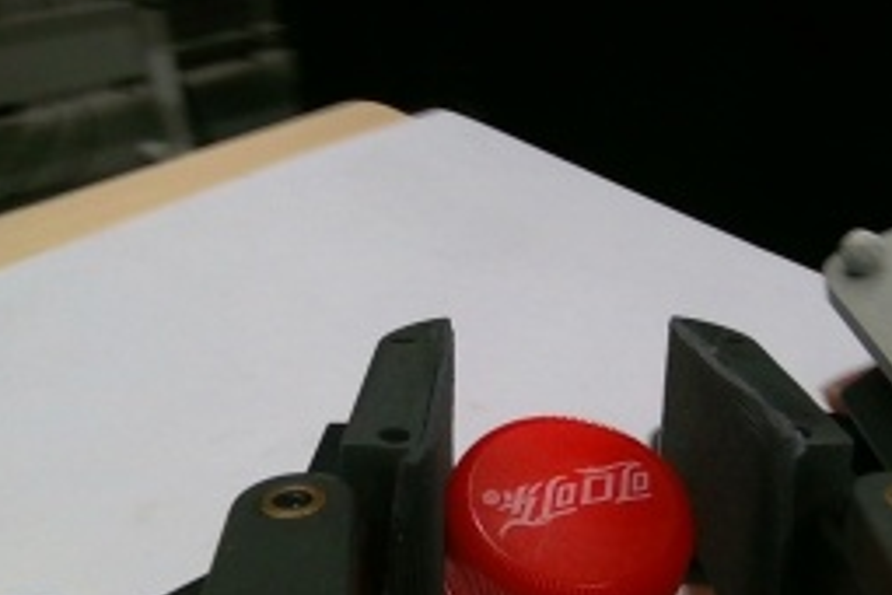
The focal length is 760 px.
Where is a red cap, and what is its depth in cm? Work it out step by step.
Position in the image: (564, 498)
Endpoints: (450, 558), (684, 567)
Span in the image = sqrt((684 - 450)^2 + (567 - 558)^2) = 234 px
Physical span ≈ 2.5 cm
Depth = focal length * physical span / span in the image = 760 * 2.5 / 234 = 8.1 cm
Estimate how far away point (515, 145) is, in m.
0.598
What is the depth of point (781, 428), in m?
0.078
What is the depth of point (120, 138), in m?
1.867
